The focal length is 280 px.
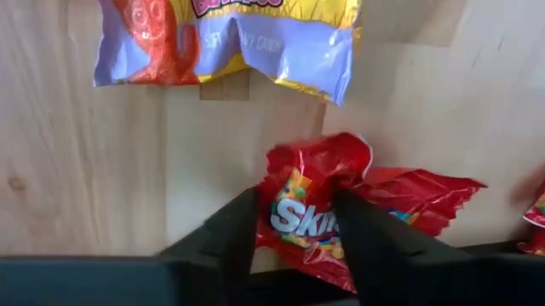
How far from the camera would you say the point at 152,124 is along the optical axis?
0.085 metres

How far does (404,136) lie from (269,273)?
83mm

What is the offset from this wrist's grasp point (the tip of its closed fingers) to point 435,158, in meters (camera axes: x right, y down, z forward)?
(0.060, -0.018, 0.009)

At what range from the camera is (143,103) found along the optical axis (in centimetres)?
8.1

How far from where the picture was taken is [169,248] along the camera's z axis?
0.202 ft

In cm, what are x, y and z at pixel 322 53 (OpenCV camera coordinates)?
(1.3, -2.7, 7.4)

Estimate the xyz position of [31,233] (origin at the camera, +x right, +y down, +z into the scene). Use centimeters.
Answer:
(-8.1, 2.6, 9.2)

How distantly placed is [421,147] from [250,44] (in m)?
0.084

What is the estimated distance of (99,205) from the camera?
0.093m

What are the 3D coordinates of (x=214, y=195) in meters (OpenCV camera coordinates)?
(-0.022, 0.015, 0.101)

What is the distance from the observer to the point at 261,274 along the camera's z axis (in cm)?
12.4

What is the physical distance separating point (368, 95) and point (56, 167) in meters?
0.104

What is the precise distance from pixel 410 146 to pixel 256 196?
0.066 m

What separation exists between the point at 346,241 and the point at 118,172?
0.258 feet

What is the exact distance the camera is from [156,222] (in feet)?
0.331

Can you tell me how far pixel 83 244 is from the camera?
98mm

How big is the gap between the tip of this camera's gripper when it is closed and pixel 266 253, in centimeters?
2.8

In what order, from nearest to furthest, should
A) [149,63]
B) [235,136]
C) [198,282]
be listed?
[198,282]
[149,63]
[235,136]

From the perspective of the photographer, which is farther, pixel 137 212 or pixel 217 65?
pixel 137 212

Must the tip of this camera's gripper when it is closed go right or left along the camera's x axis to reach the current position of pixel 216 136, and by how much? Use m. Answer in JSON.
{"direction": "left", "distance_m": 0.029}

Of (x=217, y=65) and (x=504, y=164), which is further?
(x=504, y=164)

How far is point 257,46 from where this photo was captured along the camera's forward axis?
0.072 m

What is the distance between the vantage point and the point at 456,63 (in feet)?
0.328

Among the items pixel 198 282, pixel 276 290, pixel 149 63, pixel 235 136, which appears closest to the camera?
pixel 198 282

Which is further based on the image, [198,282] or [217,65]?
[217,65]

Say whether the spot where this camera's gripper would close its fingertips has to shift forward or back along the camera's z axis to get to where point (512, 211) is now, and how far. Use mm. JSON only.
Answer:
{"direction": "forward", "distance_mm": 40}
